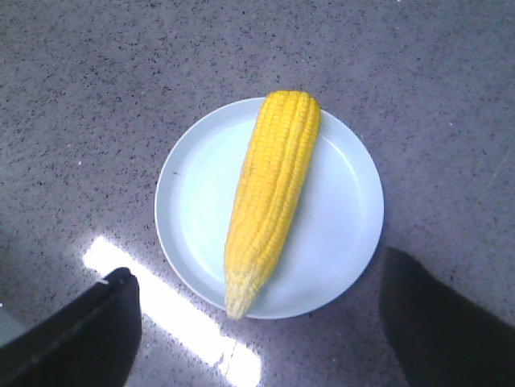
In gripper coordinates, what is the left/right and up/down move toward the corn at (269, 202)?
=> 0.7 cm to the right, 4.4 cm down.
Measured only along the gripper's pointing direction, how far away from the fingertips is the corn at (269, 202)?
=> About 17.0 cm.
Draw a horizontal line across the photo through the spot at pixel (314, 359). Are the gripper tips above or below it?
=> Above.
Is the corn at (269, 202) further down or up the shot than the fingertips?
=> Up.
